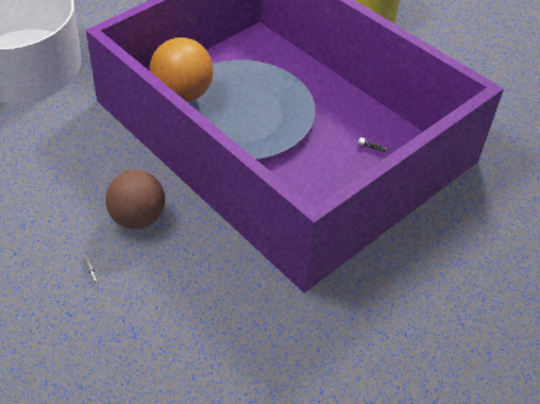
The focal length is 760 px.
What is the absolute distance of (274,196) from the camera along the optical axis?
2.509 feet

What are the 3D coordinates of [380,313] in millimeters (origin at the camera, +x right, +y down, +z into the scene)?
(113, 114, 814)

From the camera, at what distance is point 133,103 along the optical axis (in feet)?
2.997

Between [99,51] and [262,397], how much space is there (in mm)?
457

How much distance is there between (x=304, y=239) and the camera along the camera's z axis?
2.503ft

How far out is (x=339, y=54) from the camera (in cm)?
103.1

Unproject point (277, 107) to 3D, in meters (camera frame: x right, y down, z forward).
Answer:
(0.010, -0.125, 1.001)

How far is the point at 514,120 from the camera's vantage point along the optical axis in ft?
3.329

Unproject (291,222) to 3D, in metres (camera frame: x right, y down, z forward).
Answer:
(0.021, 0.020, 0.765)

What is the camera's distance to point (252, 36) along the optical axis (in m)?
1.105

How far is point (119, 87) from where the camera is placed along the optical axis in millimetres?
923

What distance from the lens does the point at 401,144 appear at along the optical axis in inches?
38.31

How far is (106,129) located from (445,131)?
1.394 ft

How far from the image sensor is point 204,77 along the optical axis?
940mm
